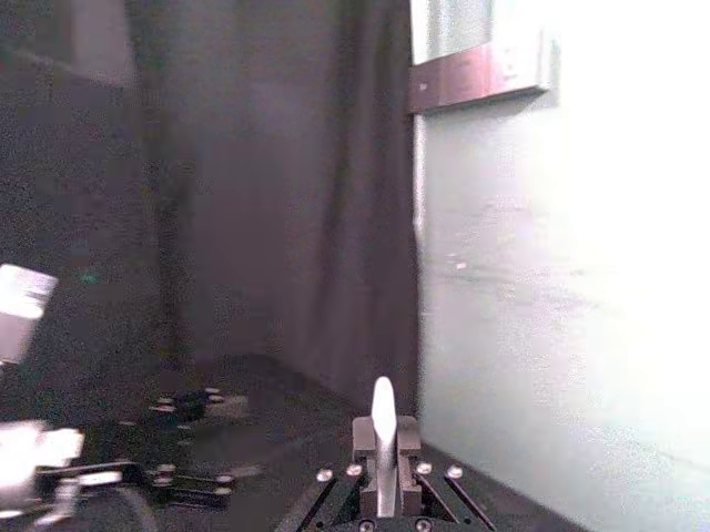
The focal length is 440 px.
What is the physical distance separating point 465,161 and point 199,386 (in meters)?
0.625

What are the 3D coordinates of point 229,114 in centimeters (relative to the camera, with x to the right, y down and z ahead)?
(-22.0, -26.7, 76.4)

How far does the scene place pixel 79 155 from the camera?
663 millimetres

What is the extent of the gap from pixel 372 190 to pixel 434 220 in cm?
14.0

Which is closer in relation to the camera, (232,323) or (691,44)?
(691,44)

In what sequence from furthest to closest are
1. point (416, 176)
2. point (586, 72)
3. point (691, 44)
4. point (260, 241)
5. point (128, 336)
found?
point (416, 176), point (260, 241), point (128, 336), point (586, 72), point (691, 44)

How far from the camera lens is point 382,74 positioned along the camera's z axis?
33.44 inches

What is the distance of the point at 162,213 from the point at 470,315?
0.593m

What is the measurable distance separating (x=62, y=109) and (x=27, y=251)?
0.718ft

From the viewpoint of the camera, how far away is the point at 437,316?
0.914 m

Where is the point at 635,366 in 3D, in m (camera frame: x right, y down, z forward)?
(0.413, 0.147, 0.637)

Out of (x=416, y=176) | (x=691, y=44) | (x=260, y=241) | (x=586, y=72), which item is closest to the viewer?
(x=691, y=44)

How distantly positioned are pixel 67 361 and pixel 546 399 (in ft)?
2.618

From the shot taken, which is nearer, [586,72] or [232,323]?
[586,72]

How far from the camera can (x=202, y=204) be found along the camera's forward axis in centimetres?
77.3

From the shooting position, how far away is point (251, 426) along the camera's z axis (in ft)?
1.970

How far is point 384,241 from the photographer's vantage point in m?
0.897

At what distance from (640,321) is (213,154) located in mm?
730

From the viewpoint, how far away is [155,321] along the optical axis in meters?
0.769

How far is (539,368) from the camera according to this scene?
29.60 inches

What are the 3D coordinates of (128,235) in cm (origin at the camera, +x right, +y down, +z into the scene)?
(-37.4, -5.2, 71.8)

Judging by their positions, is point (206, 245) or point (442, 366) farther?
point (442, 366)

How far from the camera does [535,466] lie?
0.778 meters
